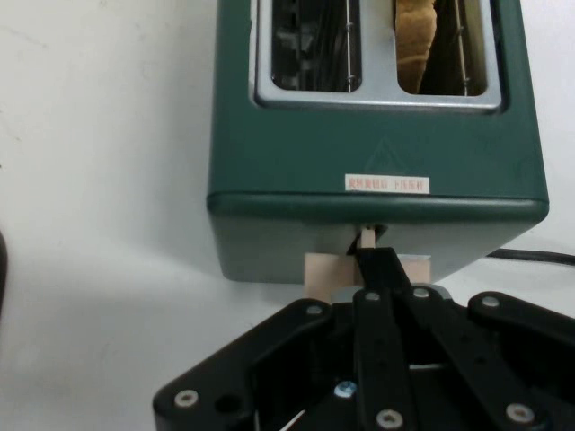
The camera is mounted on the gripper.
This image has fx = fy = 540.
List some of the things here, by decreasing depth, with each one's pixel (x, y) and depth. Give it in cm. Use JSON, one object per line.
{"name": "bread slice", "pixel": [415, 20], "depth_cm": 20.6}
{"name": "green toaster", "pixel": [318, 141], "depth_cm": 19.9}

